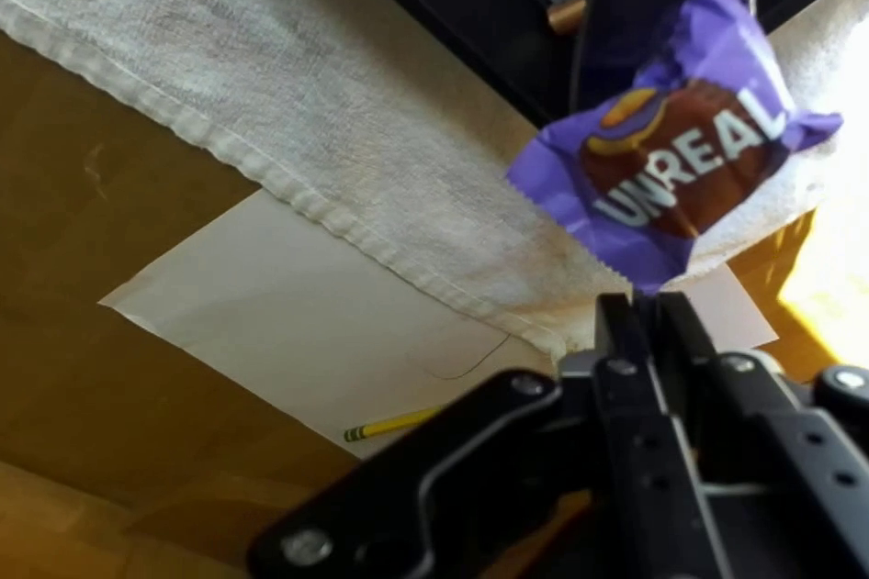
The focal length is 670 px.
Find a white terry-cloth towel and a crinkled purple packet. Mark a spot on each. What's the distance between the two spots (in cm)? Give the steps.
White terry-cloth towel: pixel (213, 16), depth ~ 24.1 cm
Crinkled purple packet: pixel (646, 164), depth ~ 13.7 cm
Gap in the image plane ~ 15.2 cm
Depth gap = 24.1 - 13.7 = 10.4 cm
Distance = sqrt(gap in the image plane**2 + depth gap**2) = sqrt(15.2**2 + 10.4**2) = 18.4 cm
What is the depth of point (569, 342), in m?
0.366
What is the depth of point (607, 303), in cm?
16.1
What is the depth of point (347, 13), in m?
0.237
